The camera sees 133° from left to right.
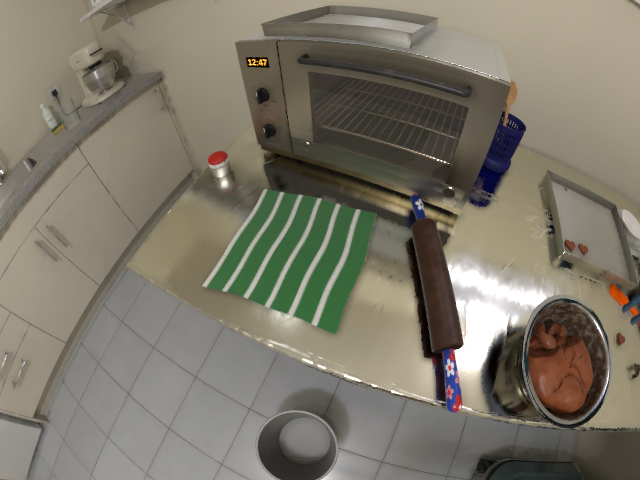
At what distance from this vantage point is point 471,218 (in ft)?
2.052

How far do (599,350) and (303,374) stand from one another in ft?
3.597

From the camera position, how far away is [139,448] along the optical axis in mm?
875

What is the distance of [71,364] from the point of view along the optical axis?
3.606 feet

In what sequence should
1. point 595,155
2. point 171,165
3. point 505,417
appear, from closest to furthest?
point 505,417 < point 595,155 < point 171,165

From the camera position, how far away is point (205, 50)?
1015mm

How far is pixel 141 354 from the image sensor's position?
1.176 meters

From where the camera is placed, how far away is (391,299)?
52.0cm

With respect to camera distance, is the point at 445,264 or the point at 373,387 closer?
the point at 373,387

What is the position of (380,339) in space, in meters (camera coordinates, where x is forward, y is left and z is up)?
(0.475, -0.111, -0.182)

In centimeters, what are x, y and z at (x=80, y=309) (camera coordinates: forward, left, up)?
(113.3, 137.9, -40.0)

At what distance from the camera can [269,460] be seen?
0.762 meters

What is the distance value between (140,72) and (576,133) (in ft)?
7.325

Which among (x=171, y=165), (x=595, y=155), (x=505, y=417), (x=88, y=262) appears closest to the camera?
(x=505, y=417)

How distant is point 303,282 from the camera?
1.813 ft

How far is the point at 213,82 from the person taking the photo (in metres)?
1.164

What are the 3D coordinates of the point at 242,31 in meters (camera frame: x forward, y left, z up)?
(0.891, 0.323, 0.869)

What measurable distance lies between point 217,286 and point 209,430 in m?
0.909

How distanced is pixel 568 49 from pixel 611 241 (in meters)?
0.634

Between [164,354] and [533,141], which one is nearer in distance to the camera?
[533,141]

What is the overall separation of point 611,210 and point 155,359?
2143mm

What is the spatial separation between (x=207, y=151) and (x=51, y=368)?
5.584 feet
